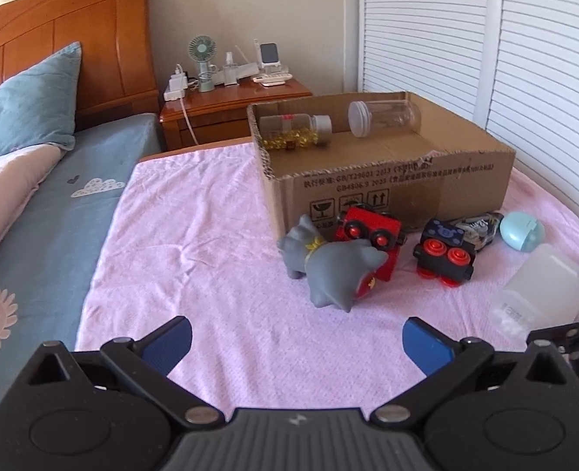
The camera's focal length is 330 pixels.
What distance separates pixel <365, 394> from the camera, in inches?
7.1 in

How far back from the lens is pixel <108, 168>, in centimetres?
67.5 cm

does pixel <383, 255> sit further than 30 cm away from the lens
No

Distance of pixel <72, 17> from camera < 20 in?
No

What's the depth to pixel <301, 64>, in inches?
49.5 in

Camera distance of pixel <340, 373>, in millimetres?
195 mm

